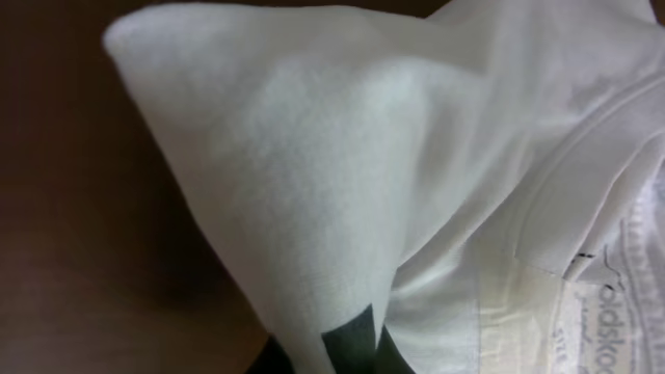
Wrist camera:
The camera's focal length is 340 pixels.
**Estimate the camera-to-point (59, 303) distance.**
It's 86 mm away.

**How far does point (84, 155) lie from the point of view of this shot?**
Around 86 mm.

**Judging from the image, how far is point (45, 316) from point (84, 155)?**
My estimate is 42 mm.

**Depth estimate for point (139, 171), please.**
91 mm.

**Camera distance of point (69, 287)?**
Estimated at 86 mm.

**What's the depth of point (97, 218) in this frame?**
Around 88 mm.

